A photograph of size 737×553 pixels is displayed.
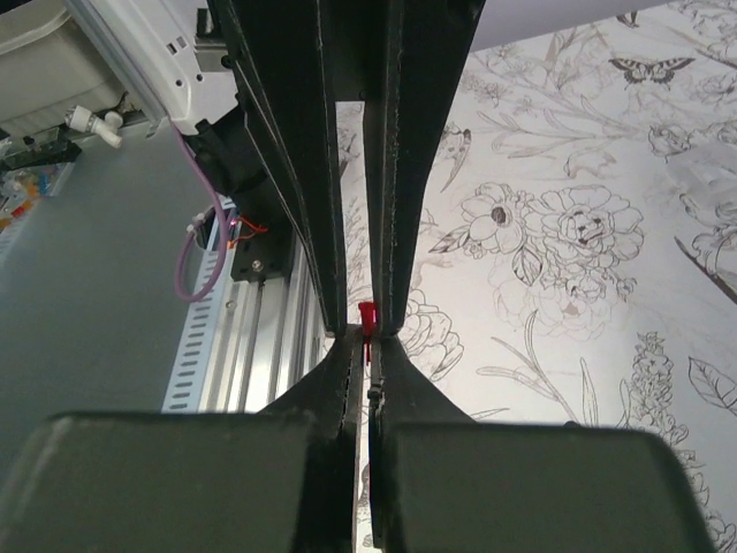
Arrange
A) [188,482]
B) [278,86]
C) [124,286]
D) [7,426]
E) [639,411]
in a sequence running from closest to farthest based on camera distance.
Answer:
[188,482] → [278,86] → [639,411] → [7,426] → [124,286]

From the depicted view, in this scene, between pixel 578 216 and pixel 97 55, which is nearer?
pixel 578 216

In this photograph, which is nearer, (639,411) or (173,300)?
(639,411)

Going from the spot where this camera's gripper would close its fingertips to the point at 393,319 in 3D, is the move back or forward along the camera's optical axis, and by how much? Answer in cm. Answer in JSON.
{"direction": "back", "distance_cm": 2.6}

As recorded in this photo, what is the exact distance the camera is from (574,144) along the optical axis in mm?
501

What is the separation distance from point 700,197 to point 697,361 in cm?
17.2

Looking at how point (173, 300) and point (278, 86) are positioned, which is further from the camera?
point (173, 300)

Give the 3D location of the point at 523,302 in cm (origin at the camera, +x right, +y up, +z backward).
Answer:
(13.5, -2.1, -40.5)

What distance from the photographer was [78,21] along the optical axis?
0.647 meters

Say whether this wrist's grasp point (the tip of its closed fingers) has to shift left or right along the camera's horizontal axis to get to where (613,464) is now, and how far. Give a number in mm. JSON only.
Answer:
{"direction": "right", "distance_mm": 23}

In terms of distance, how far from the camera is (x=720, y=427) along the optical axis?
1.015 ft

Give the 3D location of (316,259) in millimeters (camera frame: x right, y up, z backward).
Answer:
(-14, 5, -112)

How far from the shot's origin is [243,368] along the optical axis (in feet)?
1.439

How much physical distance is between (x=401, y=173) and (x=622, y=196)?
41.8 centimetres

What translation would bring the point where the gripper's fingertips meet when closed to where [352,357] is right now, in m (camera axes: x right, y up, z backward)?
(0.001, -0.001, 0.040)

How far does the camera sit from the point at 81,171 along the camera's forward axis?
755 millimetres

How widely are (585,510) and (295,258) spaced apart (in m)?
0.492

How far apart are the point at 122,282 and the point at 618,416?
1.806ft

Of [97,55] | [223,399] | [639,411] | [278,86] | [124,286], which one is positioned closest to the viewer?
[278,86]

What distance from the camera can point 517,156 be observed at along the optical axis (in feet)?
1.685

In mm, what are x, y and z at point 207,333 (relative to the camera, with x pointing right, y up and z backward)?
(-173, -57, -476)

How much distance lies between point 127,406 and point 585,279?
0.456 metres

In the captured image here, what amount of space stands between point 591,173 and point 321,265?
1.464 ft

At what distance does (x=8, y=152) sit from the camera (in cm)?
78.4

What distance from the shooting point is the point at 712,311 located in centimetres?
35.7

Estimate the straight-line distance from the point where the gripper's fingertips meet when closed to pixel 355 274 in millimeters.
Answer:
326

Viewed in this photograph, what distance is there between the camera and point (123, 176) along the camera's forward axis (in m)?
0.705
